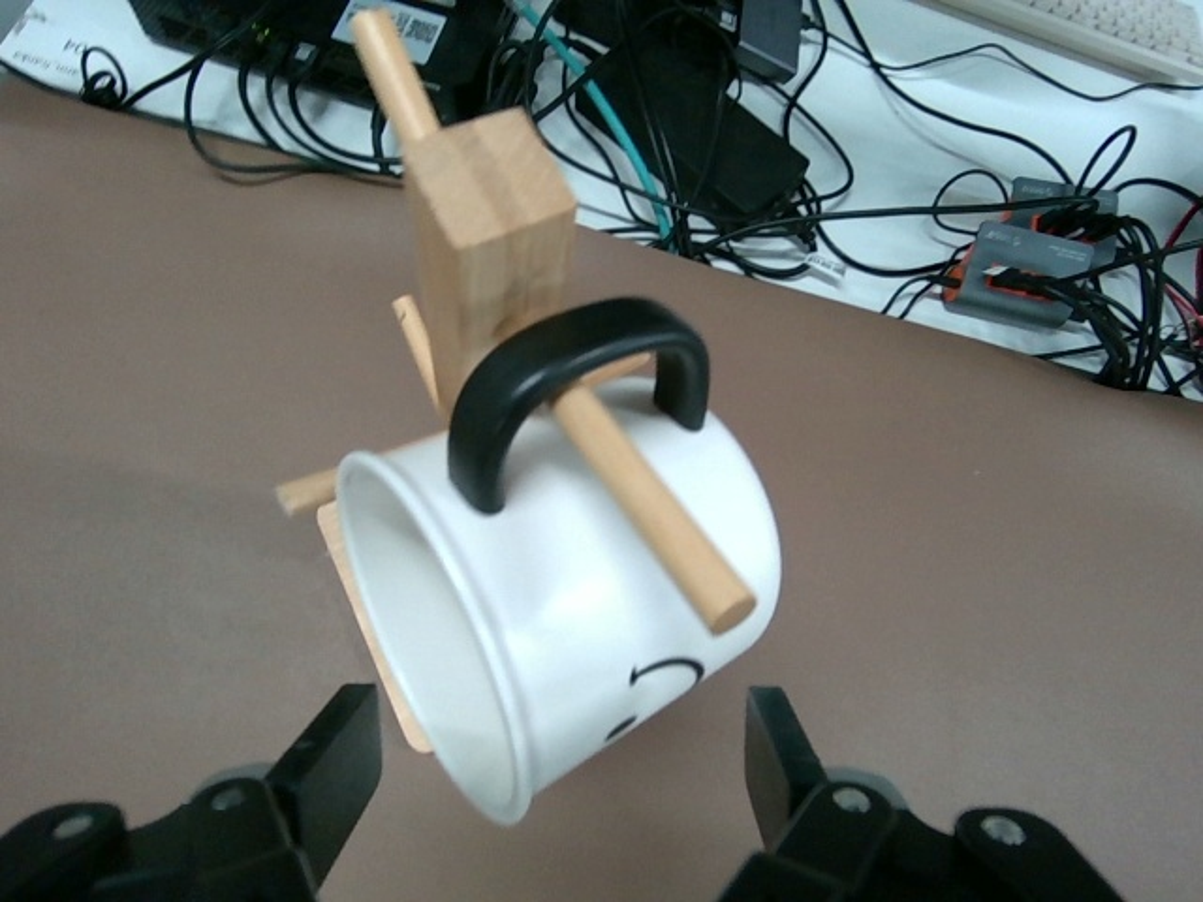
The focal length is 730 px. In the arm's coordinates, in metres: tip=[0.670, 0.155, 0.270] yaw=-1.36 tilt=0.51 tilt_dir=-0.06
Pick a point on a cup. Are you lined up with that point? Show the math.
Cup: pixel (564, 602)
Spot straight below the gripper: (561, 734)
Error right in the picture ≈ -0.002 m
Error up in the picture ≈ 0.025 m
Picture right, in the arm's axes = (cos(yaw), sin(yaw)) = (cos(-1.36), sin(-1.36)) = (0.209, -0.978)
Picture up, in the arm's axes = (-sin(yaw), cos(yaw)) = (0.978, 0.209)
Move = error right × picture right + error up × picture up = -0.002 × (0.209, -0.978) + 0.025 × (0.978, 0.209) = (0.024, 0.007) m
New position = tip + move = (0.670, 0.155) + (0.024, 0.007) = (0.694, 0.162) m
Distance to move = √(0.024² + 0.007²) = 0.025 m
Lined up (within 0.02 m)? 0.025 ≥ 0.02, so no
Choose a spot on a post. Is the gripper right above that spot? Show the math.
Post: pixel (489, 245)
Spot straight below the gripper: (561, 734)
Error right in the picture ≈ -0.019 m
Error up in the picture ≈ 0.079 m
Picture right, in the arm's axes = (cos(yaw), sin(yaw)) = (cos(-1.36), sin(-1.36)) = (0.209, -0.978)
Picture up, in the arm's axes = (-sin(yaw), cos(yaw)) = (0.978, 0.209)
Move = error right × picture right + error up × picture up = -0.019 × (0.209, -0.978) + 0.079 × (0.978, 0.209) = (0.073, 0.035) m
New position = tip + move = (0.670, 0.155) + (0.073, 0.035) = (0.743, 0.190) m
Distance to move = √(0.073² + 0.035²) = 0.081 m
Lined up (within 0.02 m)? 0.081 ≥ 0.02, so no
